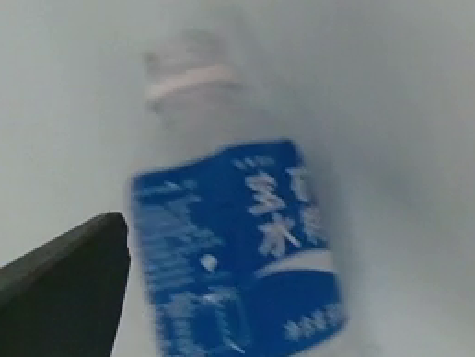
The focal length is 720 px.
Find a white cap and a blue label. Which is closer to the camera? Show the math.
White cap: at (192, 59), depth ≈ 28.8 cm
Blue label: at (236, 264), depth ≈ 21.6 cm
Compare the depths: 21.6 < 28.8
Closer: blue label
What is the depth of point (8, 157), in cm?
31.0
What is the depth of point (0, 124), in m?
0.311
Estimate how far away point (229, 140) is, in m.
0.284
